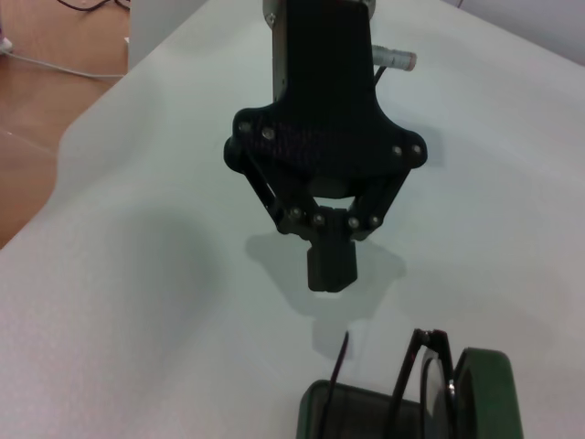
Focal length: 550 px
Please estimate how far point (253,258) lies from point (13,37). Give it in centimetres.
About 151.8 cm.
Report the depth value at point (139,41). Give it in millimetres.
About 772 mm.
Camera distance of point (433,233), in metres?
About 0.402 m.
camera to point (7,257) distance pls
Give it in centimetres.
About 28.7 cm.
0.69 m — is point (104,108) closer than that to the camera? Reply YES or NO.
YES.
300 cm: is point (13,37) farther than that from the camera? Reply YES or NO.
NO.
